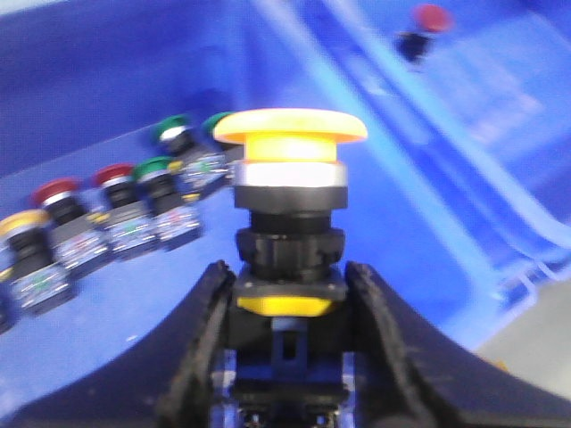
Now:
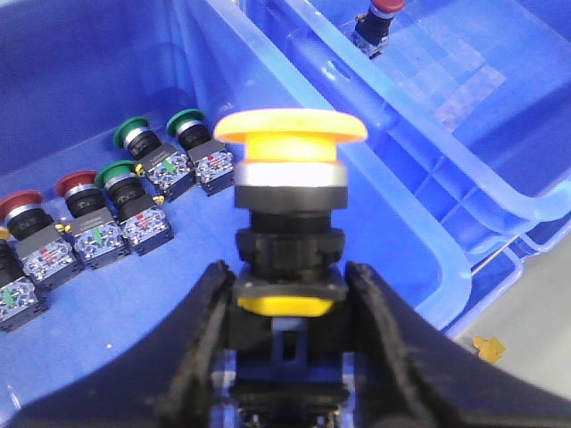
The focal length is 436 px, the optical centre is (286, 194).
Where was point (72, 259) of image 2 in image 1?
[104, 250]
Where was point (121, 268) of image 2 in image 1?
[150, 262]
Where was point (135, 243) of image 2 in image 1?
[165, 238]
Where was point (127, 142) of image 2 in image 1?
[162, 139]
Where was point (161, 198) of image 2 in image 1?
[193, 196]
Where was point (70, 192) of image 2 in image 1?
[107, 183]
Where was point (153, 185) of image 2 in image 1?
[186, 184]
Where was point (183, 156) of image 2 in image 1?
[217, 157]
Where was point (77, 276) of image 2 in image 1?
[106, 266]
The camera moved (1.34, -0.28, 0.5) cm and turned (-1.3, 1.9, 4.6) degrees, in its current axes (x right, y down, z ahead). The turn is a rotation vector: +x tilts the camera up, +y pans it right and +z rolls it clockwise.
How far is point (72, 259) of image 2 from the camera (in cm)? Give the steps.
Match in image 1: (104, 250)
Lens distortion: small
Without the rotation = (104, 250) rotated by (1.3, -1.9, -4.6) degrees = (92, 256)
Disparity in x = 92 - 72 = 20 px
Pixels from centre = 92 - 286 = -194 px
Depth = (focal length · move right - pixels from centre · move ahead) / disparity = (436 · 1.34 - (-194) · 0.5) / 20 = (584.24 - (-97)) / 20 = 681.24 / 20 = 34.1 cm
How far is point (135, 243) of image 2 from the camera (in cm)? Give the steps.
Match in image 1: (165, 238)
Lens distortion: small
Without the rotation = (165, 238) rotated by (1.3, -1.9, -4.6) degrees = (153, 239)
Disparity in x = 153 - 135 = 18 px
Pixels from centre = 153 - 286 = -133 px
Depth = (focal length · move right - pixels from centre · move ahead) / disparity = (436 · 1.34 - (-133) · 0.5) / 18 = (584.24 - (-66.5)) / 18 = 650.74 / 18 = 36.2 cm
